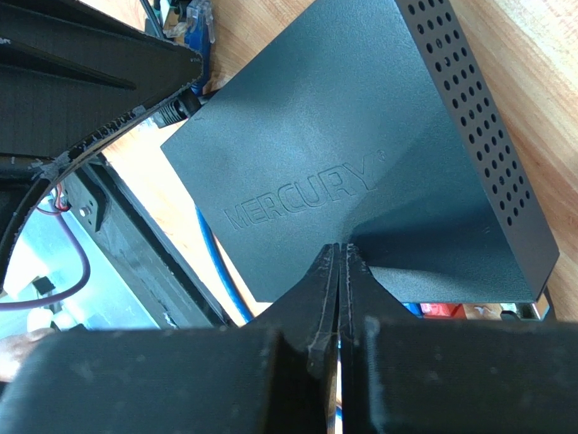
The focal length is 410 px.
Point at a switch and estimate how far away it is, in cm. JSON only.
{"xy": [359, 142], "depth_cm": 12.0}
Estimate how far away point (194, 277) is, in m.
0.345
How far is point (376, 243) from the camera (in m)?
0.136
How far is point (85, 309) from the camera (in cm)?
65.9
